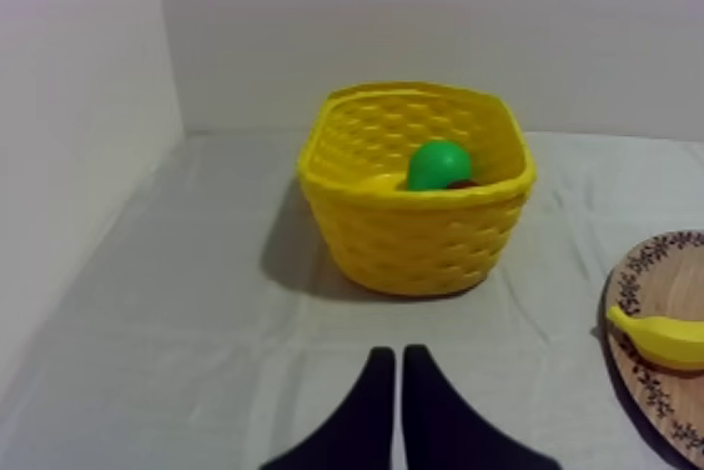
To crop away whatever lies beyond the banana, on the side opposite the green fruit near x=441, y=160, which edge of the image would you trim, right or left? Answer in JSON.
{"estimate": "right"}
In a top-to-bottom list of what's in the photo, would the banana be placed after the green fruit near x=441, y=160? Answer in JSON.
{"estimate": "yes"}
Suppose the robot picks up the banana, then the green fruit near x=441, y=160. Which way does its hand move between the picks, left or right? Answer in JSON.
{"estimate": "left"}
Is the claim 'the green fruit near x=441, y=160 is nearer the camera than the banana' true? Answer in JSON.
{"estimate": "no"}
If the green fruit near x=441, y=160 were moved to exactly where the banana is, would it look smaller in the photo? Answer in JSON.
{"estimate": "no"}
Ranking the objects by how close they appear to the image's bottom edge, closest first, does the green fruit near x=441, y=160 rank above the banana? Answer in JSON.
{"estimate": "no"}
